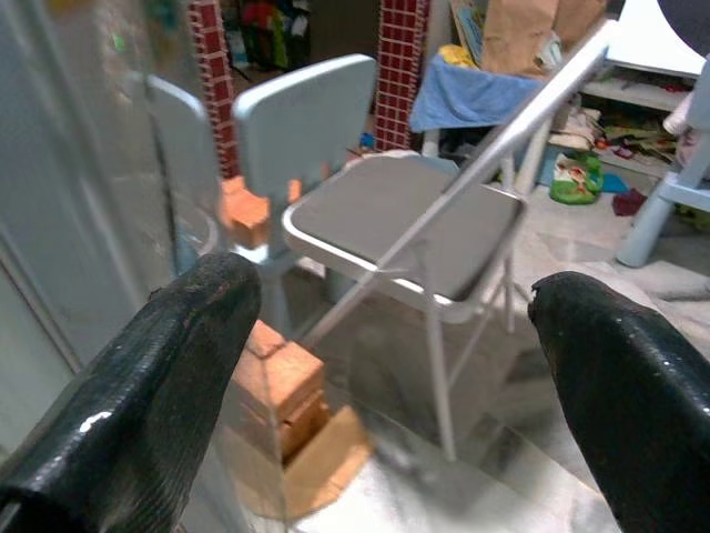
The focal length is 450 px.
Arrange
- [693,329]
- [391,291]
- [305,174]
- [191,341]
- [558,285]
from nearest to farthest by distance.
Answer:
[191,341] < [558,285] < [391,291] < [305,174] < [693,329]

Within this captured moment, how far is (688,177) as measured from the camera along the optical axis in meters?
1.184

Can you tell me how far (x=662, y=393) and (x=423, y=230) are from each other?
1.802 feet

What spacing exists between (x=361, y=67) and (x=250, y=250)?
42.4 cm

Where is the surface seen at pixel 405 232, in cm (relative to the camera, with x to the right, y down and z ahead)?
(9.1, -5.2, 78.7)

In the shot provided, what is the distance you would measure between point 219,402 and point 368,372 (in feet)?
3.197

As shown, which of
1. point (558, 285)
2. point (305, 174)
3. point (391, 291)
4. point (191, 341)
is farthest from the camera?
point (305, 174)

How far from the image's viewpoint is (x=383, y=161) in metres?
0.986

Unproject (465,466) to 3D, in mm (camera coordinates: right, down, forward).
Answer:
(218, 397, 866)

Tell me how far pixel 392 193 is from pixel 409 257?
26.8 centimetres

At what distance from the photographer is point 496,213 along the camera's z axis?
2.809ft

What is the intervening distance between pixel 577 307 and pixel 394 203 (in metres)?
0.783

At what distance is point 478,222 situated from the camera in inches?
32.65

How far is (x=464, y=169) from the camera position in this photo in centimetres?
55.5

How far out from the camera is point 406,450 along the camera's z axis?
0.889 meters

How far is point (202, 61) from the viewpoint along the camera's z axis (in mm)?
933

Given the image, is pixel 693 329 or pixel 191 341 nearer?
pixel 191 341

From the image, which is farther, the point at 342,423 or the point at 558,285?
the point at 342,423

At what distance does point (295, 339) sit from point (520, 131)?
0.772 metres

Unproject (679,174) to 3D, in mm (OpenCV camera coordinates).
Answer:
(885, -238, 1203)

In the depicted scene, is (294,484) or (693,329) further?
(693,329)

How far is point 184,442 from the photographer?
0.066 meters

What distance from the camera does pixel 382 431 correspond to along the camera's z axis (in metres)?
0.917
